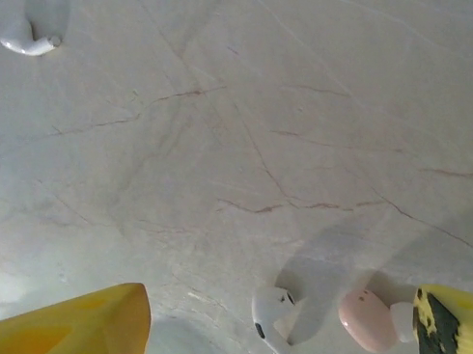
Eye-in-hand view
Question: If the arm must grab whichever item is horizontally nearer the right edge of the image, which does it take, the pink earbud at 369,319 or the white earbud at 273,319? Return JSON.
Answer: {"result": "the pink earbud"}

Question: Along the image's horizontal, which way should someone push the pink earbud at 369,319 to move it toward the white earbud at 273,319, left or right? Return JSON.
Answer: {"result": "left"}

